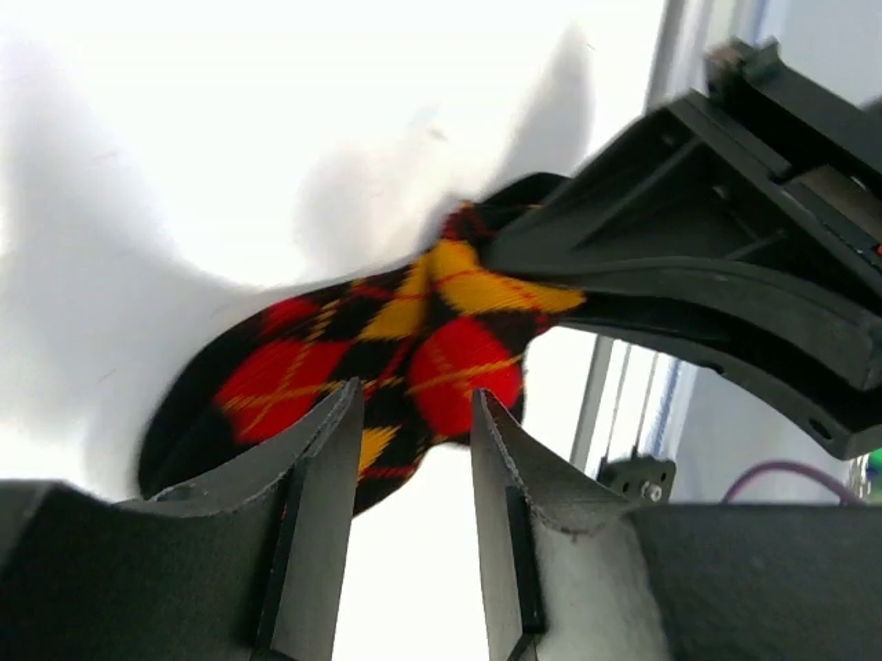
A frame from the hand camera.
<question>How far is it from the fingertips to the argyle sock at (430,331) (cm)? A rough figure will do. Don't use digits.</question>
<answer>Four centimetres</answer>
